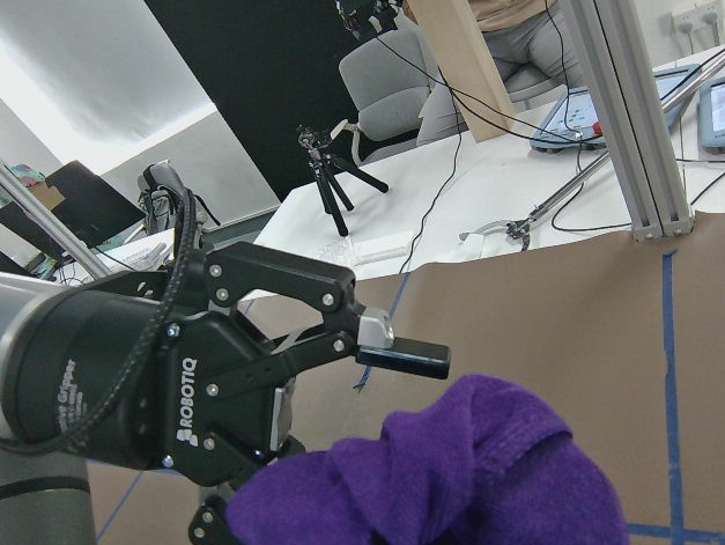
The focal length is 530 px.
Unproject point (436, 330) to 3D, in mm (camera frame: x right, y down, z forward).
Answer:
(108, 85, 784)

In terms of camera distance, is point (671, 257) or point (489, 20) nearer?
point (671, 257)

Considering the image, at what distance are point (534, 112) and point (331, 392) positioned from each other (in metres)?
0.912

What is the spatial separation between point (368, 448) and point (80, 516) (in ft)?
0.498

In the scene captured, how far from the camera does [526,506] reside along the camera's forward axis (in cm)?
16.8

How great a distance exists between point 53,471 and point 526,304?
0.608 meters

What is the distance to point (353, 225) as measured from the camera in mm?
1417

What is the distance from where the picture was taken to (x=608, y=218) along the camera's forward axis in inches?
36.35

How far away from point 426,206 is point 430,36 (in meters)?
0.391

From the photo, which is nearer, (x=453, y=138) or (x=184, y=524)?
(x=184, y=524)

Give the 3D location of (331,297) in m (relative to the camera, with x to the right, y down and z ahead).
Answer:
(-0.012, 0.010, 0.205)

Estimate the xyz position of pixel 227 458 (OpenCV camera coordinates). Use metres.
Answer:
(-0.055, 0.076, 0.219)

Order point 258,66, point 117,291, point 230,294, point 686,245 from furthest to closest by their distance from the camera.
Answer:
point 258,66 > point 686,245 > point 117,291 > point 230,294

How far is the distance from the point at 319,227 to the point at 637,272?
0.982 meters

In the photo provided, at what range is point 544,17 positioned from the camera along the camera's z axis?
58.05 inches

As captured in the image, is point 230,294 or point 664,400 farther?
point 664,400

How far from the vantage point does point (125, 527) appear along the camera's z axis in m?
0.829

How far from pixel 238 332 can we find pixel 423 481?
92 mm

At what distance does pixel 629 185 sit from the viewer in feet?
2.111

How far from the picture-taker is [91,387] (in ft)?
0.683

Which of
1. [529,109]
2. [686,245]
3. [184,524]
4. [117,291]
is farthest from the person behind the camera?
[529,109]

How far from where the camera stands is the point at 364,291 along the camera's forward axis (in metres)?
0.964

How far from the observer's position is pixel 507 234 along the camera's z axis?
1036 millimetres
